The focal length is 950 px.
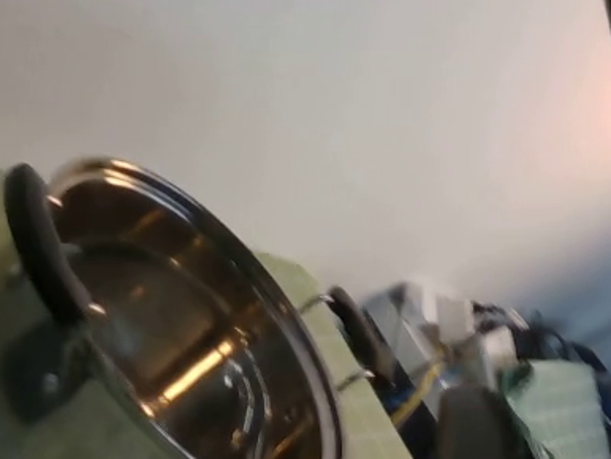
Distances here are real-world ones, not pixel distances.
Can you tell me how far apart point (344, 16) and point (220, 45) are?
0.107 m

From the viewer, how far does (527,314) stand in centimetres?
149.7

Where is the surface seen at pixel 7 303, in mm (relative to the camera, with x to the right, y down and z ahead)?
(-142, 35, 455)

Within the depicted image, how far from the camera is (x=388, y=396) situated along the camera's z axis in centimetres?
103.8

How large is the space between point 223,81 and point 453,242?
51.0 cm

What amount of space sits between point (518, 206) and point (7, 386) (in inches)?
33.02

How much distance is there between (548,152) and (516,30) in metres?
0.255

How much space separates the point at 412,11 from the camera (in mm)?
783

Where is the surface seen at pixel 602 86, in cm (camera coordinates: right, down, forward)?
(32.1, -15.5, 104.4)

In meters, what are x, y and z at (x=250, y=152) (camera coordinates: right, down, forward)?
(-0.047, -0.066, 0.821)

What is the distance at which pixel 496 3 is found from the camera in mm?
833

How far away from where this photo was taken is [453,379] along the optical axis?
1276 millimetres

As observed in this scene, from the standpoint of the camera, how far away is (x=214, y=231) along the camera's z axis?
643mm

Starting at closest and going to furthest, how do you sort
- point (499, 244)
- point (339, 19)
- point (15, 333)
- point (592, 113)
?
point (15, 333)
point (339, 19)
point (592, 113)
point (499, 244)

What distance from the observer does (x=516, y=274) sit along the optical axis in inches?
52.82

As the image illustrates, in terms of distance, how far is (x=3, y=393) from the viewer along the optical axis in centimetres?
44.2

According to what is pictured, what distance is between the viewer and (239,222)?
0.895 m

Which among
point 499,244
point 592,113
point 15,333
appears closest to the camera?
point 15,333

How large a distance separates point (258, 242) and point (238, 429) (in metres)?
0.332

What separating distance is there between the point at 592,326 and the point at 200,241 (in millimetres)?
1194

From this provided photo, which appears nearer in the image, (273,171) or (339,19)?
(339,19)

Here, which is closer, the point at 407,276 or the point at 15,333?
the point at 15,333
